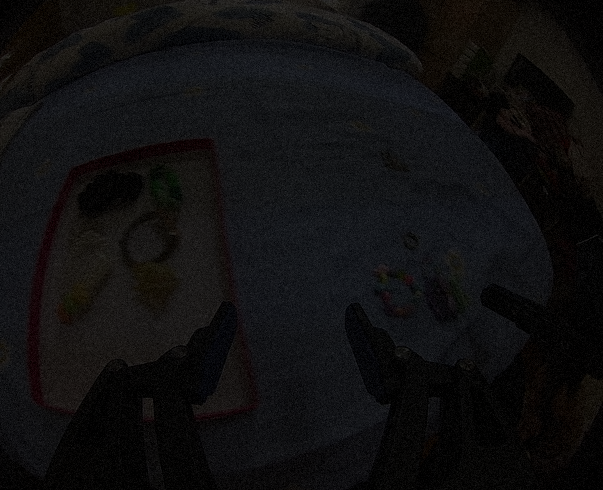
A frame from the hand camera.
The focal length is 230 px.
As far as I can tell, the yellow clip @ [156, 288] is 16 cm from the camera.
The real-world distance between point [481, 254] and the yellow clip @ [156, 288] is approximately 42 cm.
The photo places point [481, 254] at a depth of 27 cm.
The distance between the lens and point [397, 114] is 48 cm.
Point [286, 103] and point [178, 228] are 32 cm apart.
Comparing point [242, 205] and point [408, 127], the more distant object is point [408, 127].
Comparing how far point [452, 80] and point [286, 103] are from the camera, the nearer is point [286, 103].
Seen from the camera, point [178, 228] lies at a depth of 19 cm.
